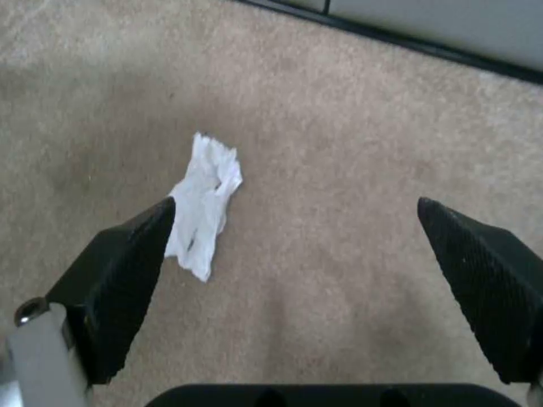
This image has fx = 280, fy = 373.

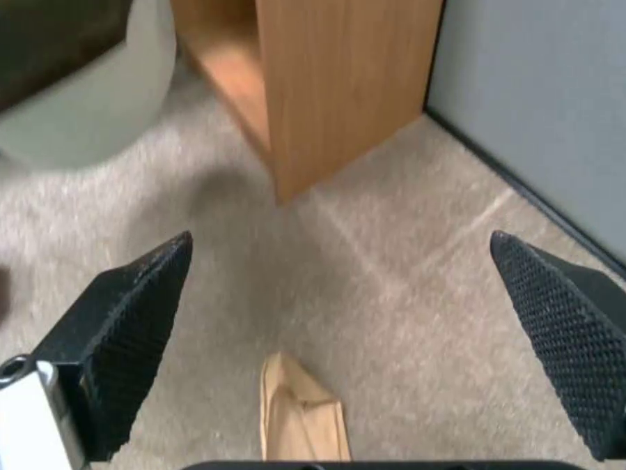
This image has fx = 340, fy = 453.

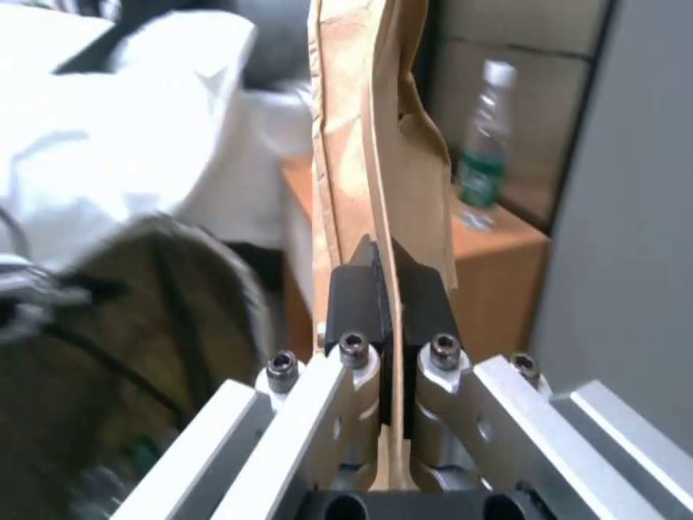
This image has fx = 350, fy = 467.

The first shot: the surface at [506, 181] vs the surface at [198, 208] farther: The surface at [506, 181]
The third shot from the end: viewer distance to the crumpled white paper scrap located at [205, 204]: 24.6 cm
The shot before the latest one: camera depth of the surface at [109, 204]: 52.4 cm
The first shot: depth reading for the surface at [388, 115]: 32.1 cm
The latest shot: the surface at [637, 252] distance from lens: 43.5 cm
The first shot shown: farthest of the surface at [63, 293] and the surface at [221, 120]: The surface at [221, 120]
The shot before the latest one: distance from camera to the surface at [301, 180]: 53.7 cm
